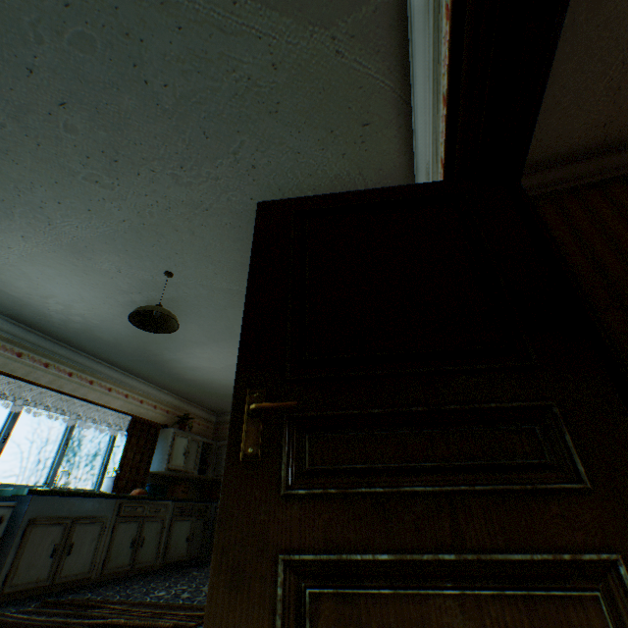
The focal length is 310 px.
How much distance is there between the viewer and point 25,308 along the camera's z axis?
167 inches

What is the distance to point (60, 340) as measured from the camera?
16.5 ft

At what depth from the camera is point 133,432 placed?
6113 millimetres

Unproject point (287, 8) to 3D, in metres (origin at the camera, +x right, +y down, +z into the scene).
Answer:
(-0.15, -1.71, 1.76)

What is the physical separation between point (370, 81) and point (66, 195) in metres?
2.69

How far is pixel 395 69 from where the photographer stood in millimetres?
2006

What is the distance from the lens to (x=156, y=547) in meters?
5.45

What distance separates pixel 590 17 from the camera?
1.81m

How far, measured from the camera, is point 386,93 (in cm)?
212

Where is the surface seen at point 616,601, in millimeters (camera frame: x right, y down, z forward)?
(722, 685, 749)

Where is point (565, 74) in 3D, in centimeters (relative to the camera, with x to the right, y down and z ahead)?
(163, -156, 204)

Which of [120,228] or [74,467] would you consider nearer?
[120,228]

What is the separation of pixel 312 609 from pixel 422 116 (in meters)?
2.63

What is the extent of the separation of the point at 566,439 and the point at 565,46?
2.37 metres

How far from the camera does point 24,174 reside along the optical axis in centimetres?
259

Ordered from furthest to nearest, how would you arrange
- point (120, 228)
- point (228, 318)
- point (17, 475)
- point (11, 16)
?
point (17, 475), point (228, 318), point (120, 228), point (11, 16)

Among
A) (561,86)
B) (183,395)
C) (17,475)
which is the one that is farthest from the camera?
(17,475)

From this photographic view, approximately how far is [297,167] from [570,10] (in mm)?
1847

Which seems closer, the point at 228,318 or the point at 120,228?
the point at 120,228

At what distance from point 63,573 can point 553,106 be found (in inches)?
279

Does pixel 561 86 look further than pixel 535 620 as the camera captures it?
Yes

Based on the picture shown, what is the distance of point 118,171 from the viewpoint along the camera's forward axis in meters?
2.58

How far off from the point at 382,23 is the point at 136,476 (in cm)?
743
